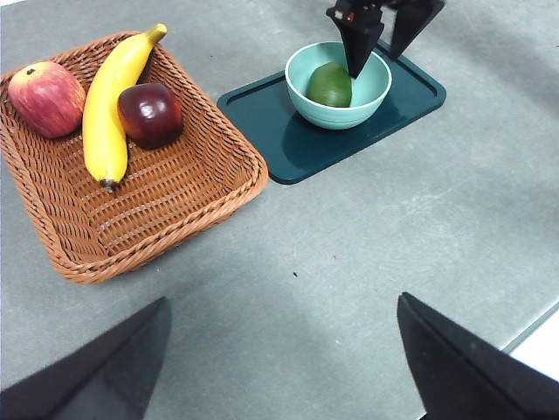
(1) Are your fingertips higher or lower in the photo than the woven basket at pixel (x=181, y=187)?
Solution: lower
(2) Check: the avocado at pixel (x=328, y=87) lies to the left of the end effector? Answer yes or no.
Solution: no
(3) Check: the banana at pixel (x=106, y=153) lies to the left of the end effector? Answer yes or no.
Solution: yes
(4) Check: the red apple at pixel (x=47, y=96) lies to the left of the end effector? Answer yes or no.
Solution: yes
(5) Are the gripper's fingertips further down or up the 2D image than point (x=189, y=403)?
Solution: up
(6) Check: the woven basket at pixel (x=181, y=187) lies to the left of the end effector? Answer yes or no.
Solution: yes
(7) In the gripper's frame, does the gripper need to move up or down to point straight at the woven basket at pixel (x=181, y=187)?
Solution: down
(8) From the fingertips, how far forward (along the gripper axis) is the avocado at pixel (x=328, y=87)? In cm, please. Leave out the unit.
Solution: 36.8
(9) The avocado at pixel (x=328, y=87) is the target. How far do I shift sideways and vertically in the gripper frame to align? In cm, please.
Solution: 4.8 right / 4.3 up
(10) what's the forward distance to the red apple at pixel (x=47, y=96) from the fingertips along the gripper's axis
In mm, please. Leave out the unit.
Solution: 310
